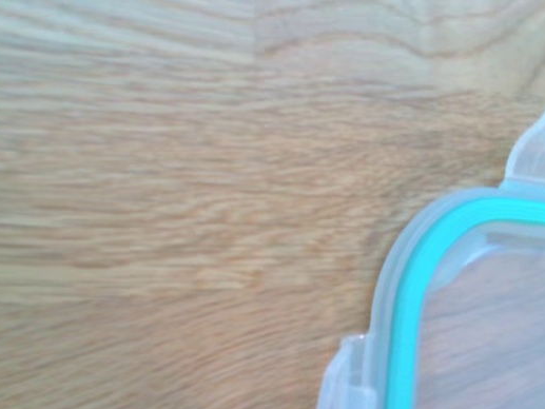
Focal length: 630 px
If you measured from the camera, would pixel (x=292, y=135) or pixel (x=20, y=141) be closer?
pixel (x=20, y=141)
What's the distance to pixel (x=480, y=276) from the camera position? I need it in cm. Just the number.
18.0
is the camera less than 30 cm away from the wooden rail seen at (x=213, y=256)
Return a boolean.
wooden rail not found
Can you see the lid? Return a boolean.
true
